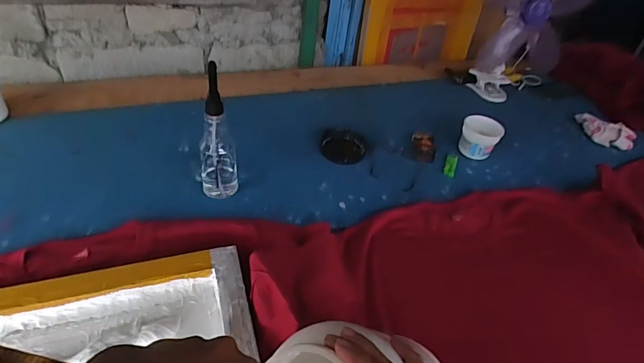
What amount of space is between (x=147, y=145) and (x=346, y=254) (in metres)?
0.512

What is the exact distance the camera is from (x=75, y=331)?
0.583 m

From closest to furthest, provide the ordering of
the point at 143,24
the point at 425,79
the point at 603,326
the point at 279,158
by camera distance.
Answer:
1. the point at 603,326
2. the point at 279,158
3. the point at 143,24
4. the point at 425,79

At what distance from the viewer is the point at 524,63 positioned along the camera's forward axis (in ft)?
4.300

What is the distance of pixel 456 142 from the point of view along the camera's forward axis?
3.365 feet

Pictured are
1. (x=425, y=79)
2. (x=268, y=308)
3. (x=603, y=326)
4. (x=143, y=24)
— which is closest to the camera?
(x=268, y=308)

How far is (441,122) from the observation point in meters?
1.103

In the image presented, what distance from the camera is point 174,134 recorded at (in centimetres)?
92.9

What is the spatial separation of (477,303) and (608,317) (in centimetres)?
20.8

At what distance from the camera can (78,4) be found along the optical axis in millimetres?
1100

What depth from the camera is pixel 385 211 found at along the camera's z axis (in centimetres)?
83.1

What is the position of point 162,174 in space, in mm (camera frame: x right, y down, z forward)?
(-331, -14, 847)

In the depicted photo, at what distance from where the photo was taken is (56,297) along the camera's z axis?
1.959ft

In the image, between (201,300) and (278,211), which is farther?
(278,211)

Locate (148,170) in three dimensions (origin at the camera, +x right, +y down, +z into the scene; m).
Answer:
(-0.360, -0.022, 0.848)

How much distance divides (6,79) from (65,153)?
49.9cm

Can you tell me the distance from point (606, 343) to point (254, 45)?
1.177 metres

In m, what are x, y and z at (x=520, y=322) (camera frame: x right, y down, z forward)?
(0.323, 0.230, 0.664)

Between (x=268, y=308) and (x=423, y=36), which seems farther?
(x=423, y=36)

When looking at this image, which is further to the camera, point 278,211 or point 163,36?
point 163,36

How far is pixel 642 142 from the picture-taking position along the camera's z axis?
1.126 m

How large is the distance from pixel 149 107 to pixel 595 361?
1.019 m

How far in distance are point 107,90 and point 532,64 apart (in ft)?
4.153
